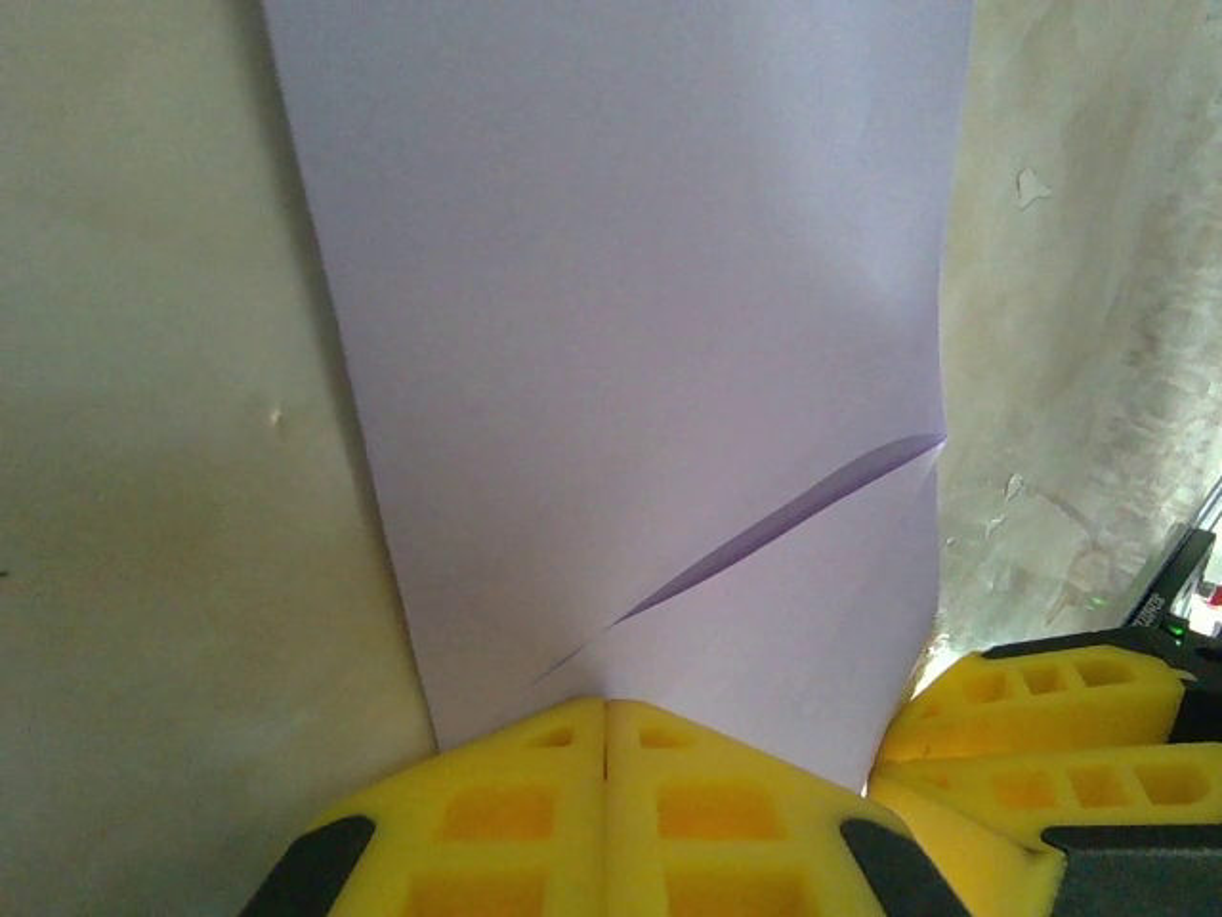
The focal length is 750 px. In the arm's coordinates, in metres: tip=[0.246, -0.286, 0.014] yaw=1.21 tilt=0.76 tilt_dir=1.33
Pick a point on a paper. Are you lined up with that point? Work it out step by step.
Paper: pixel (631, 237)
Going straight down, the gripper lands at: (595, 732)
Error right in the picture ≈ 0.003 m
Error up in the picture ≈ 0.060 m
Picture right, in the arm's axes = (cos(yaw), sin(yaw)) = (cos(1.21), sin(1.21)) = (0.353, 0.936)
Picture up, in the arm's axes = (-sin(yaw), cos(yaw)) = (-0.936, 0.353)
Move = error right · picture right + error up · picture up = 0.003 · (0.353, 0.936) + 0.060 · (-0.936, 0.353) = (-0.055, 0.024) m
Target = tip + move = (0.246, -0.286) + (-0.055, 0.024) = (0.191, -0.262) m
Length of the move = √((-0.055)² + 0.024²) = 0.060 m
Lined up (within 0.02 m)? 0.060 ≥ 0.02, so no
